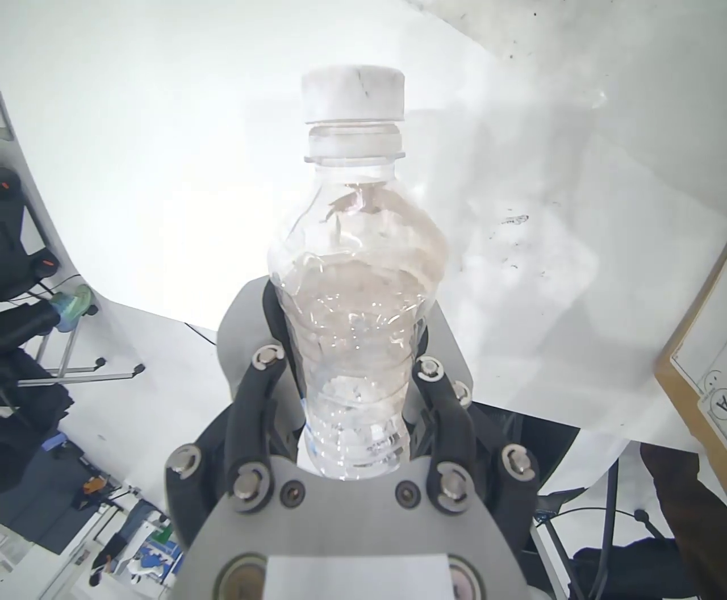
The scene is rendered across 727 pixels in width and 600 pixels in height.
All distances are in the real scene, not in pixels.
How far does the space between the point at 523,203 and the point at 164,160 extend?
0.24 metres

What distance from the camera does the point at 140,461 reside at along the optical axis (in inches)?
108.20

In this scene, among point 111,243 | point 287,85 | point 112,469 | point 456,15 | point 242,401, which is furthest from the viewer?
point 112,469

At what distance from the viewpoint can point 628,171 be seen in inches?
4.62

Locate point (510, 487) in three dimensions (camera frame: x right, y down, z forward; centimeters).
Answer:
(3.8, 4.5, 6.3)

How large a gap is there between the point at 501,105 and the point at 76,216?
367 millimetres

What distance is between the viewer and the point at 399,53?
121mm

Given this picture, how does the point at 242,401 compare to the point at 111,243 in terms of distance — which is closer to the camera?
the point at 242,401

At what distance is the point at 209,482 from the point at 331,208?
0.272ft

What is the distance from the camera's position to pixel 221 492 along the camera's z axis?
0.215ft

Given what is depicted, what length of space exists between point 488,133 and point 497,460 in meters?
0.14

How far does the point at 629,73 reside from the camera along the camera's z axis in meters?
0.10

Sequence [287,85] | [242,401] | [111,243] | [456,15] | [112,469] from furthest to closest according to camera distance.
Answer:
[112,469] > [111,243] > [287,85] > [456,15] > [242,401]

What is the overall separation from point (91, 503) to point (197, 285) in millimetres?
5214

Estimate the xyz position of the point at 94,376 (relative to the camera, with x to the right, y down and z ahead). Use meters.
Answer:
(-1.559, 0.448, 1.538)

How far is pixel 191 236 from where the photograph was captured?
219 mm

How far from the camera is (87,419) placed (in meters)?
2.63

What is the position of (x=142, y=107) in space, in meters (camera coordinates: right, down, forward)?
(-0.144, -0.132, 0.171)

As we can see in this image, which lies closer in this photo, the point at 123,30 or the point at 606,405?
the point at 123,30

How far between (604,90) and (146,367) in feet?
7.34

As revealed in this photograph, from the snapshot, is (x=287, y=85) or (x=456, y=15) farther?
(x=287, y=85)

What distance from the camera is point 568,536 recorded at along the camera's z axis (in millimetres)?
1213

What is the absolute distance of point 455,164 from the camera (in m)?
0.14
